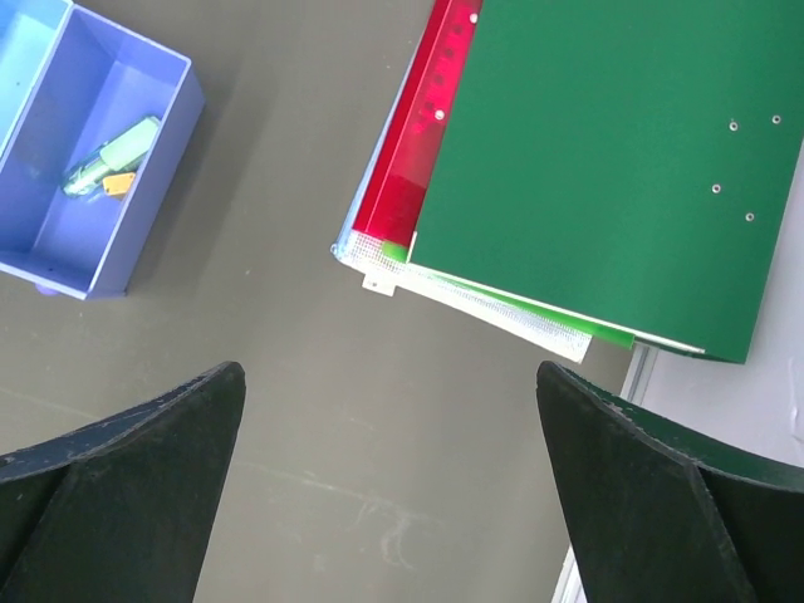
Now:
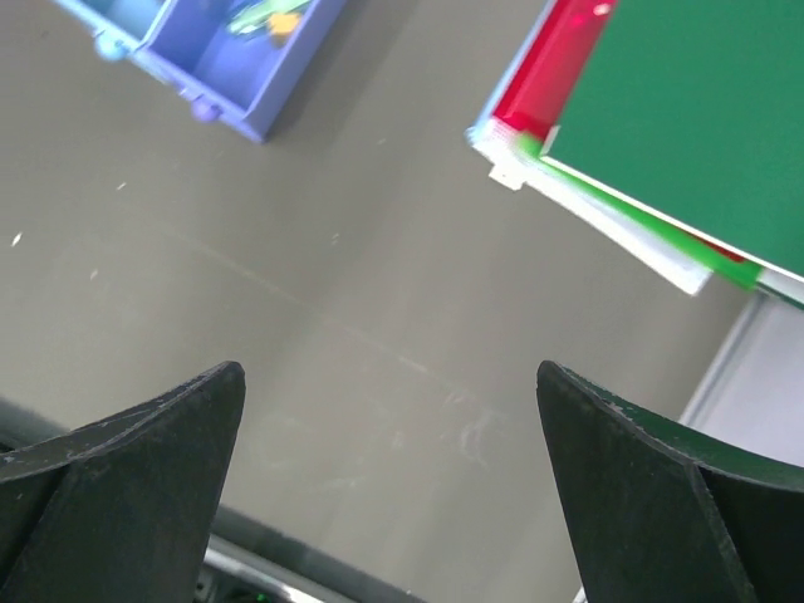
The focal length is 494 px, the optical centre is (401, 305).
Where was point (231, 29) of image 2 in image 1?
[69, 191]
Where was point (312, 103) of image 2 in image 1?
[169, 248]
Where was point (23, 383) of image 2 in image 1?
out of view
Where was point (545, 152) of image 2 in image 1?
[410, 259]
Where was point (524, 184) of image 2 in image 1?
[396, 287]
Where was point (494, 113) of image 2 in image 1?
[354, 227]
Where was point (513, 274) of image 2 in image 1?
[403, 377]
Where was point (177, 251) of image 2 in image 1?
[50, 423]
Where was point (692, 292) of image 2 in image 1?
[579, 358]
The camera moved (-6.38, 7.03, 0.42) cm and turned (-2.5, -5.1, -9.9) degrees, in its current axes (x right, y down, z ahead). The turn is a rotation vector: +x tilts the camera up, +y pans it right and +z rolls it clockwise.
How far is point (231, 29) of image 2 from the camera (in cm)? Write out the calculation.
Same point in image 1: (69, 191)
Lens distortion: small
Corrected for the turn = (69, 191) rotated by (2.5, 5.1, 9.9) degrees = (150, 125)
Shift in y = 125 - 29 = 96 px
Pixels from centre = 125 - 305 = -180 px
Depth = (focal length · move down - pixels from centre · move ahead) / shift = (494 · 7.03 - (-180) · 0.42) / 96 = (3472.82 - (-75.6)) / 96 = 3548.42 / 96 = 37.0 cm
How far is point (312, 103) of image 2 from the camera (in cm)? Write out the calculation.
Same point in image 1: (169, 248)
Lens distortion: small
Corrected for the turn = (169, 248) rotated by (2.5, 5.1, 9.9) degrees = (233, 194)
Shift in y = 194 - 103 = 91 px
Pixels from centre = 194 - 305 = -111 px
Depth = (focal length · move down - pixels from centre · move ahead) / shift = (494 · 7.03 - (-111) · 0.42) / 91 = (3472.82 - (-46.62)) / 91 = 3519.44 / 91 = 38.7 cm
